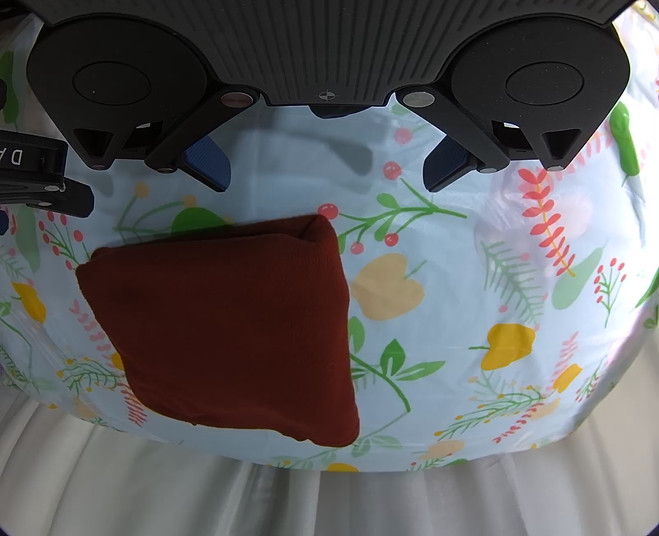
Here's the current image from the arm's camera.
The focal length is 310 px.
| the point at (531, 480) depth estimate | 392 mm |
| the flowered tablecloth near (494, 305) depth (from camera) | 268 mm |
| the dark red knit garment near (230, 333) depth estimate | 211 mm |
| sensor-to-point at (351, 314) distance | 269 mm |
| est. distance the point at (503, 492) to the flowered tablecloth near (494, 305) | 444 mm |
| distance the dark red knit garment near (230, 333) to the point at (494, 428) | 437 mm |
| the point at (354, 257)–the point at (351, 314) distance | 59 mm |
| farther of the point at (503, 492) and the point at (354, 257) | the point at (503, 492) |
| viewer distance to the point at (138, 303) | 200 mm |
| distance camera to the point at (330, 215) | 220 mm |
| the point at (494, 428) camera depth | 388 mm |
